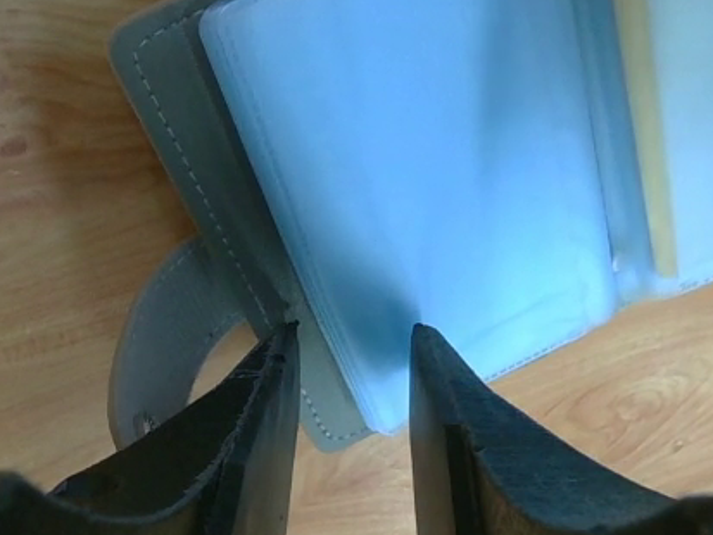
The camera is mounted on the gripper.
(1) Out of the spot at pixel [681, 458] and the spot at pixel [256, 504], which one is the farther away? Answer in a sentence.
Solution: The farther one is the spot at pixel [681, 458].
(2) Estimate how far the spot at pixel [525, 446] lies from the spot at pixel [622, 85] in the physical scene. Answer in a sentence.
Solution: That's roughly 3.1 inches.
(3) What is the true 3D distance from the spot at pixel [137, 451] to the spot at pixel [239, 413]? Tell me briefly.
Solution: Approximately 0.6 inches.
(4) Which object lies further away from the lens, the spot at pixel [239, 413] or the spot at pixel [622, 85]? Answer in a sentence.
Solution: The spot at pixel [622, 85], it's more distant.
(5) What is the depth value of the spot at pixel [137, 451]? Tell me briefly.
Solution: Around 3.3 inches.
